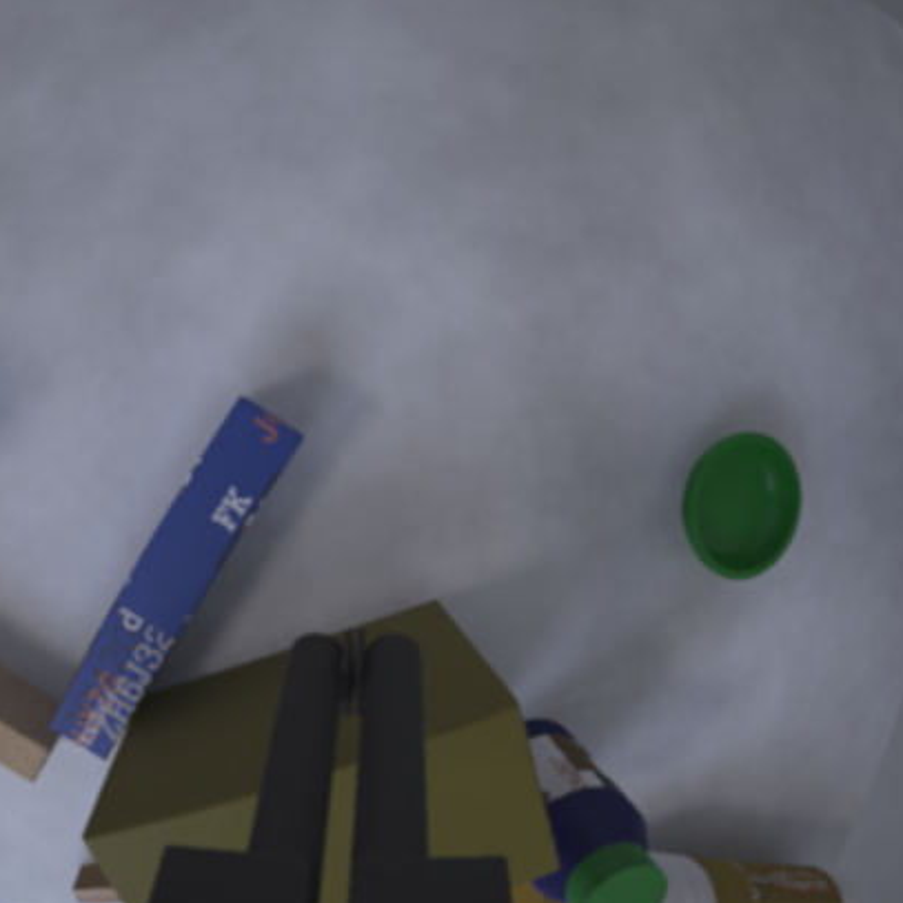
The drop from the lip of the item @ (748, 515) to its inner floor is 1.2 cm.
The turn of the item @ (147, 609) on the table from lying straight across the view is 55 deg.
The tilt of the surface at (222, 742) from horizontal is 90 deg.
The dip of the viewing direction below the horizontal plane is 75 deg.
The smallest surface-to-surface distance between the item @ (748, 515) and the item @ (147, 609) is 14.4 cm.
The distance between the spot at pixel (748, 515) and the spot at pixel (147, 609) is 23.4 cm.
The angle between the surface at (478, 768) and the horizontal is 0 deg.
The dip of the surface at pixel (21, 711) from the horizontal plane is 90 deg.
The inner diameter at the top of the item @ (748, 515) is 5.2 cm.
